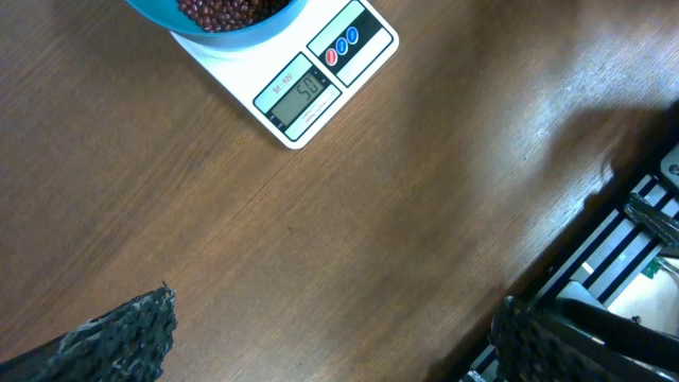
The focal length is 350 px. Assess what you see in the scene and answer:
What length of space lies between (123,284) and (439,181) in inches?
12.99

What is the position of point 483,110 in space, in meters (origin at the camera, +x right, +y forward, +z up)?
(0.145, 0.349, 0.083)

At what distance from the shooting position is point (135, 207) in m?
0.339

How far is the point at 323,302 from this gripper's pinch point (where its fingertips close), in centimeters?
25.8

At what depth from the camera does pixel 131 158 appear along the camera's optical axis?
340mm

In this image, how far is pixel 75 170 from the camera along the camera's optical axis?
0.339m

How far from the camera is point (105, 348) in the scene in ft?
0.222

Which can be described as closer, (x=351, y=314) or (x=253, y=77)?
(x=253, y=77)

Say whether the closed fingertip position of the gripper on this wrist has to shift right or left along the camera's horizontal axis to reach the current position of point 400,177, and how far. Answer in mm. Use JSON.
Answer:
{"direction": "right", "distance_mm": 61}

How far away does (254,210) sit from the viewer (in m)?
0.341

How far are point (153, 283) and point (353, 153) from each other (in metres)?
0.236

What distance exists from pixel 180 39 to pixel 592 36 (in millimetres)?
412

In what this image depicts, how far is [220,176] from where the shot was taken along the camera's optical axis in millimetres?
341

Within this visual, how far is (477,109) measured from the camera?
0.349 metres

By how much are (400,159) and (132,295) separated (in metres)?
0.298

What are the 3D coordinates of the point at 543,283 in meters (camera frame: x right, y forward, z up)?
(0.199, 0.334, -0.090)

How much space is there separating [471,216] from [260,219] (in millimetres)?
212

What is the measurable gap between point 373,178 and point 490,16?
206mm

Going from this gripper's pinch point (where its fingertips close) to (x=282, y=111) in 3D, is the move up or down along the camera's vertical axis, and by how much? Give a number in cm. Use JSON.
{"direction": "up", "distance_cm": 10.9}

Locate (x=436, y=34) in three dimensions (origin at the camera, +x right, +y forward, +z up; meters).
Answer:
(0.098, 0.349, 0.160)

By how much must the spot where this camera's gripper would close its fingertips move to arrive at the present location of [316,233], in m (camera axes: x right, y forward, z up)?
(-0.023, 0.247, -0.008)

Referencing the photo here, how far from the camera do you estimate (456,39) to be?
0.349 meters

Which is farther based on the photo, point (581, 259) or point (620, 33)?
point (620, 33)

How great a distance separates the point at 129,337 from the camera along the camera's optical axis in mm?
76
